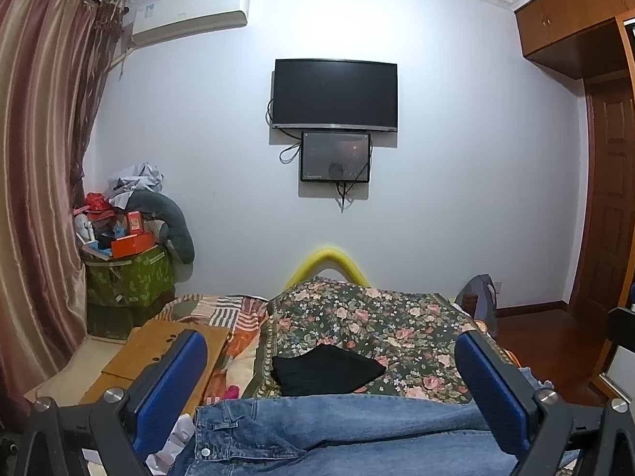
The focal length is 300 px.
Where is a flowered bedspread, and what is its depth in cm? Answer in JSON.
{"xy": [402, 328], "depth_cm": 93.0}
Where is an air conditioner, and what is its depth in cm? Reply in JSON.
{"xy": [191, 13], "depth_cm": 131.2}
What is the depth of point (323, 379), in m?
0.68
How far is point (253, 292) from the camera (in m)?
1.89
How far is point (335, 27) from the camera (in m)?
1.52
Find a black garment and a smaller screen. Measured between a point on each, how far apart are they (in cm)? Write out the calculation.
Black garment: pixel (324, 369), depth: about 72.8 cm
Smaller screen: pixel (335, 156), depth: about 165.4 cm
Offset across the image: about 84.0 cm
Depth offset = 165.4 - 72.8 = 92.6 cm
Distance = sqrt(offset across the image^2 + depth offset^2) = sqrt(84.0^2 + 92.6^2) = 125.0 cm
